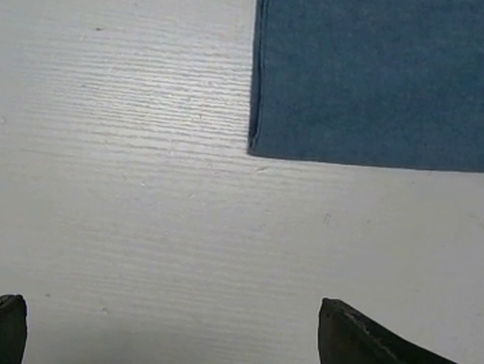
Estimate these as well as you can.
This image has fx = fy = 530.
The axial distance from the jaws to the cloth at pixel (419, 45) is 210 millimeters.
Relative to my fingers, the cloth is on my right.
